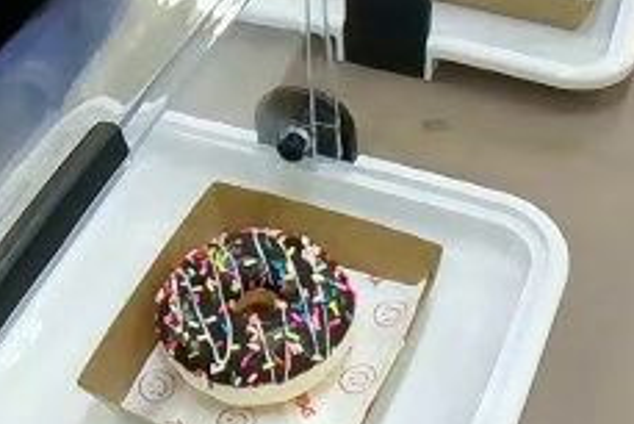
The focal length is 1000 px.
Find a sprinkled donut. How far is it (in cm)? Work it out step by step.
Location: (256, 317)
Endpoints: (191, 382), (320, 253)
Apparent size = sqrt((320 - 191)**2 + (382 - 253)**2) = 182 px
Actual size ~ 8.9 cm
Distance = focal length * actual size / apparent size = 1000 * 8.9 / 182 = 48.9 cm
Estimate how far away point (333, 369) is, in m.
0.465
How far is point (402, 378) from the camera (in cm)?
47.3
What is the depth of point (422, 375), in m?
0.474
